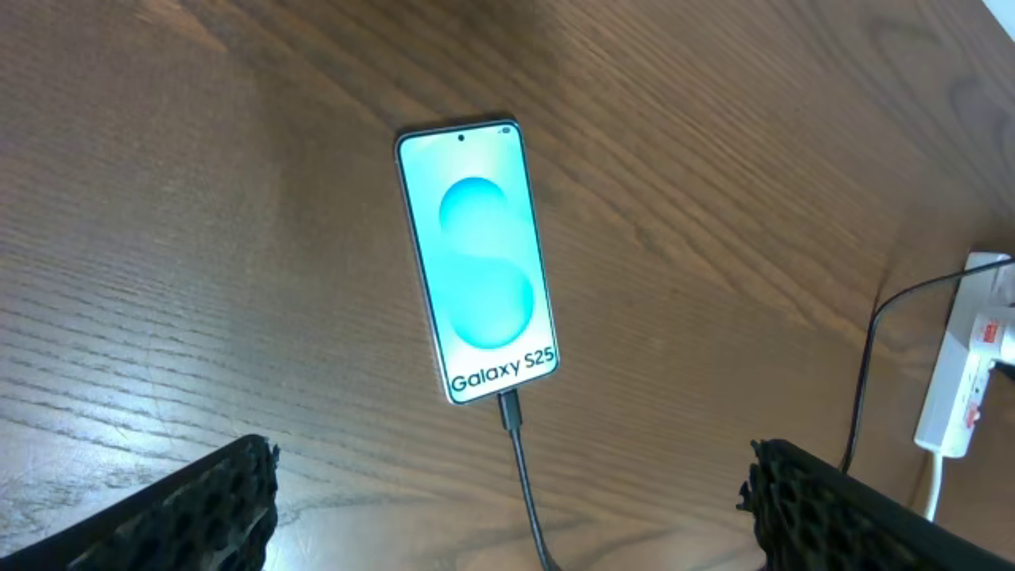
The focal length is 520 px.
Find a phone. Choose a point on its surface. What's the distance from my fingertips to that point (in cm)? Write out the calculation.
Where the fingertips would meet: pixel (506, 469), depth ≈ 9.5 cm
Phone: pixel (463, 172), depth ≈ 26.8 cm
Forward = object depth − fingertip depth = 26.8 − 9.5 = 17.3 cm
Right of the fingertips ≈ -2.4 cm
Down from the fingertips ≈ -9.3 cm
Straight-line distance = √(forward² + right² + down²) = √(17.3² + (-2.4)² + (-9.3)²) = 19.8 cm
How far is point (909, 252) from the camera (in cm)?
46.9
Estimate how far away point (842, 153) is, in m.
0.413
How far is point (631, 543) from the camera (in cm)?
35.8
